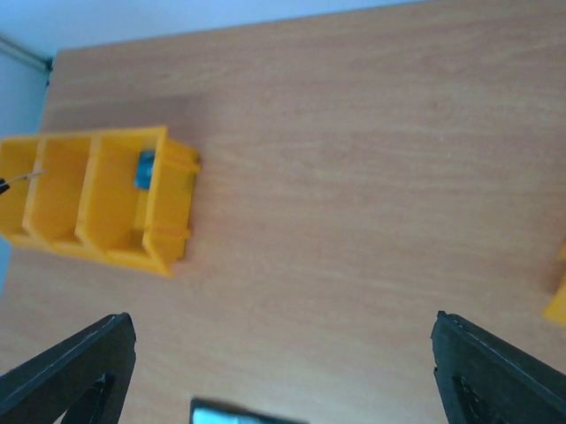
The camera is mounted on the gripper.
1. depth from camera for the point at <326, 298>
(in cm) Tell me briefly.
The point at <326, 298> appears at a camera distance of 37.6 cm.
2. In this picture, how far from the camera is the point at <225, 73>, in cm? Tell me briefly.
The depth of the point at <225, 73> is 48.1 cm.
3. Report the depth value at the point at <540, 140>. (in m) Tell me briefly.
The point at <540, 140> appears at a camera distance of 0.313 m.
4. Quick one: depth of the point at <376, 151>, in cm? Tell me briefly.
From where the picture was taken, the point at <376, 151> is about 37.6 cm away.
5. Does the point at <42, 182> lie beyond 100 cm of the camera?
no
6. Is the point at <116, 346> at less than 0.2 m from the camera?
yes
